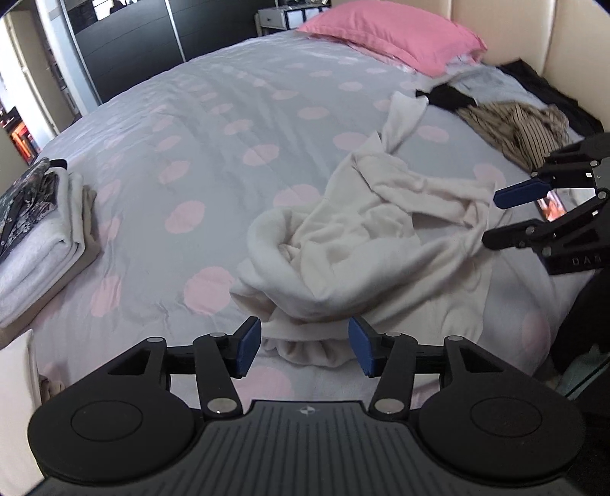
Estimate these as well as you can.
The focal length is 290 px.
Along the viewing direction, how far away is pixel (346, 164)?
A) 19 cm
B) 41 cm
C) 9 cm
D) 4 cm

B) 41 cm

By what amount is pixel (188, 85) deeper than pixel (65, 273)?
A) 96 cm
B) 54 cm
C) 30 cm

B) 54 cm

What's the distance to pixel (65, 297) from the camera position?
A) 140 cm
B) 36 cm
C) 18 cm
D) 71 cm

B) 36 cm

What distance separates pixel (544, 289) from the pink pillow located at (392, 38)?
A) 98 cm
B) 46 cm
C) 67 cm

A) 98 cm

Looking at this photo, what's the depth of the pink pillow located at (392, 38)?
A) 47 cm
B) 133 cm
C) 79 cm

C) 79 cm

